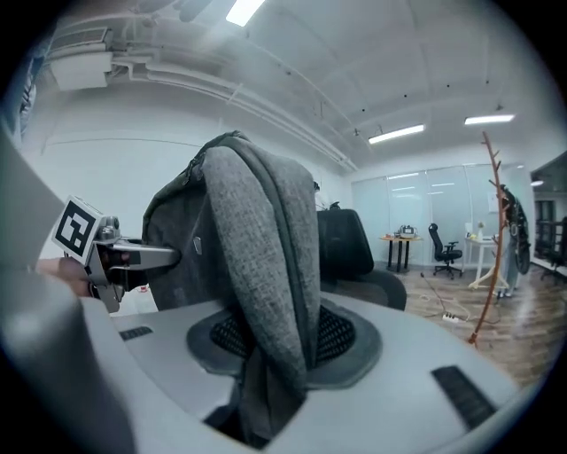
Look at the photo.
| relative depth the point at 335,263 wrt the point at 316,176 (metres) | -2.63 |
